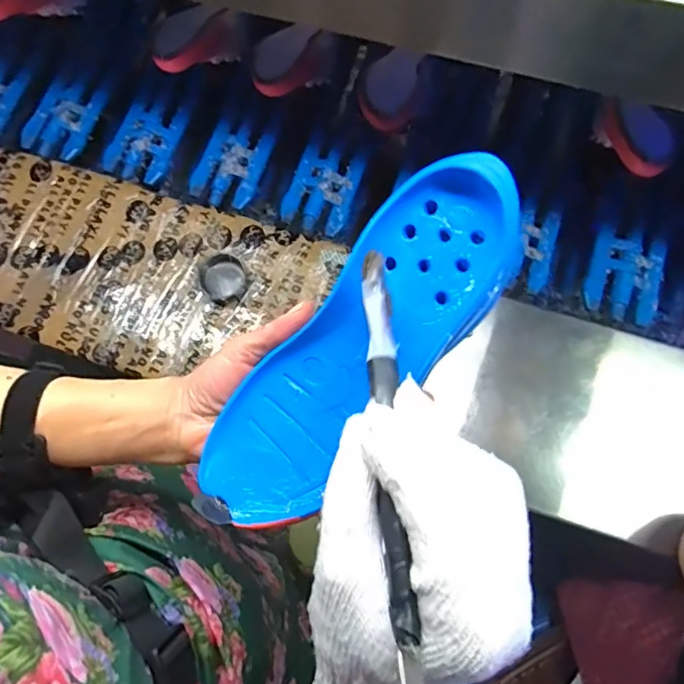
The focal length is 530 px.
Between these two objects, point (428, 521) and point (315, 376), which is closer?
point (428, 521)

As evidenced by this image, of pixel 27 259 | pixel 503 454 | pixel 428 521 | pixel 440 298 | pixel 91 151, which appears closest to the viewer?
pixel 428 521

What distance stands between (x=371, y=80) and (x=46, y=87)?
0.504 metres

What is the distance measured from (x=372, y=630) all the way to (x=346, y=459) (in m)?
0.064

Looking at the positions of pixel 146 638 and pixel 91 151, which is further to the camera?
pixel 91 151

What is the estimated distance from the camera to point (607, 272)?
686mm

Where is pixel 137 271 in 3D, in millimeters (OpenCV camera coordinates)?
(-268, -93, 689)

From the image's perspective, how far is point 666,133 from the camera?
594mm

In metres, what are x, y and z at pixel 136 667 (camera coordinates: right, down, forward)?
(-0.107, 0.169, 0.273)

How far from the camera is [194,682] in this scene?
32.5 centimetres

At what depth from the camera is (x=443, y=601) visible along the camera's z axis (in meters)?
0.182

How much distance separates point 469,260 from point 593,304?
466 mm

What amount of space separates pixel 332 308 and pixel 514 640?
0.572 ft

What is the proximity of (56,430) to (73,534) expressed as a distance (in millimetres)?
67

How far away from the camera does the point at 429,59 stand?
69.6cm

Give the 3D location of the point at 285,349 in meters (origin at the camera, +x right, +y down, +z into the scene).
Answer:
(-0.032, 0.004, 0.300)

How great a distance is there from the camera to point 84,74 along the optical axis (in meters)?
0.803

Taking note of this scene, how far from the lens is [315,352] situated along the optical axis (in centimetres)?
30.2

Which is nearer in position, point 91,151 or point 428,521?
point 428,521

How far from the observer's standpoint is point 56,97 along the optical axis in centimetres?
79.7

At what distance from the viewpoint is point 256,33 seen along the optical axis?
750 millimetres

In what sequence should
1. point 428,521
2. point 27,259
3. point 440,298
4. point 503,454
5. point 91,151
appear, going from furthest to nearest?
point 91,151 > point 27,259 > point 503,454 > point 440,298 > point 428,521

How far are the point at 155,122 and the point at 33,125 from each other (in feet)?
0.599
